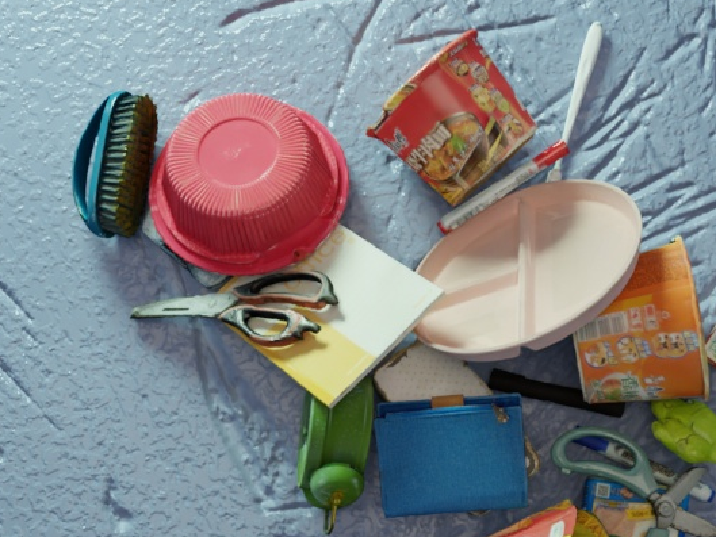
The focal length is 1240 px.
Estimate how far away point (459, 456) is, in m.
1.087
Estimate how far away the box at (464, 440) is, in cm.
116.0
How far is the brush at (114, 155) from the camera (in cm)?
118.4
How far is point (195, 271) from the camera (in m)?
1.172
